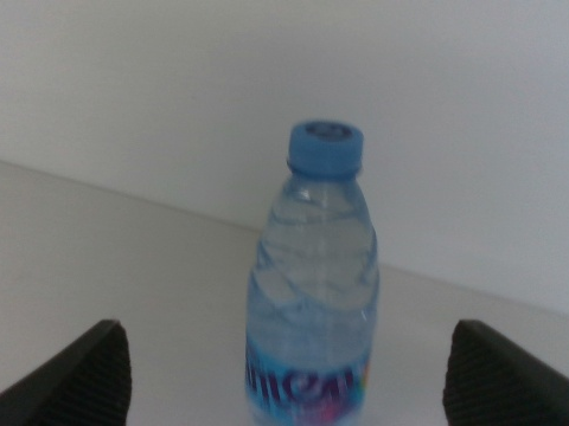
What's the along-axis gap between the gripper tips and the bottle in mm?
115 mm
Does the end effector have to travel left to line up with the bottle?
no
